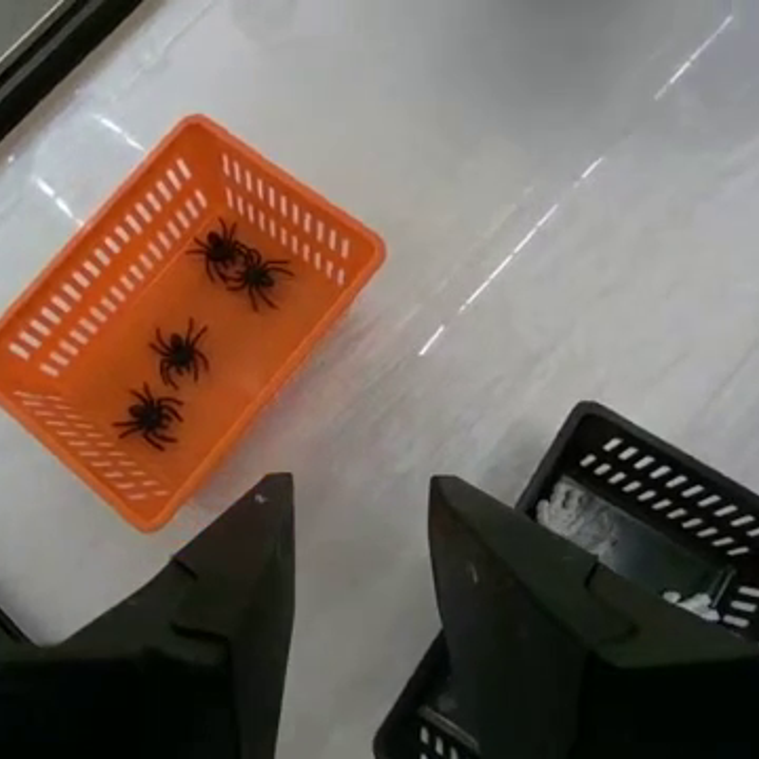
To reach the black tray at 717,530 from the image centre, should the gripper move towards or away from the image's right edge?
towards
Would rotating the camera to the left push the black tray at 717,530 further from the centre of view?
yes
